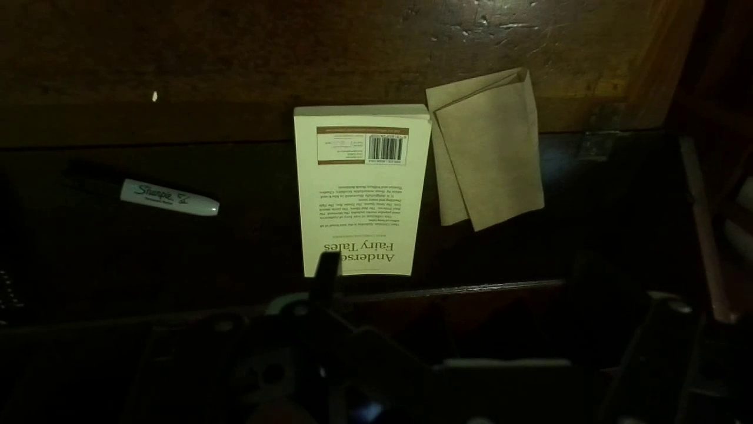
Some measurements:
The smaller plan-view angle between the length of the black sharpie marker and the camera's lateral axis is 17 degrees.
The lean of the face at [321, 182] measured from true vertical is 86 degrees.
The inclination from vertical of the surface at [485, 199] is 86 degrees.
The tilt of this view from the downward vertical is 33 degrees.
